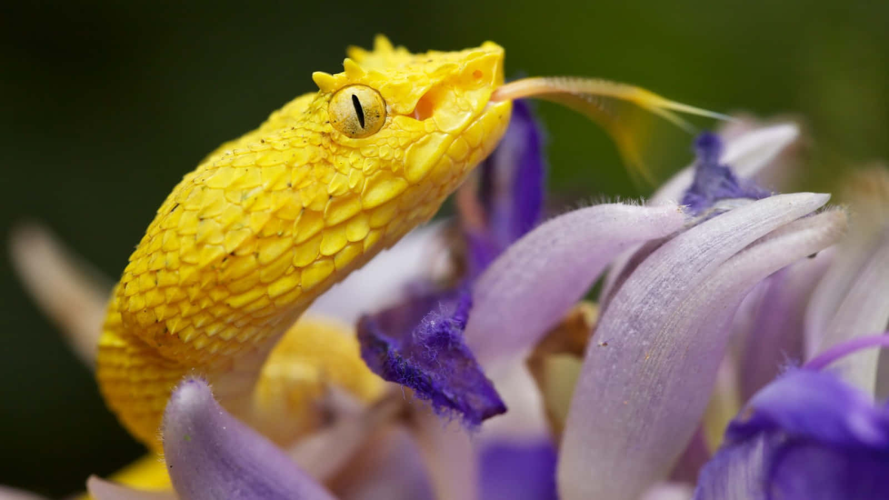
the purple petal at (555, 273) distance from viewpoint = 11 centimeters
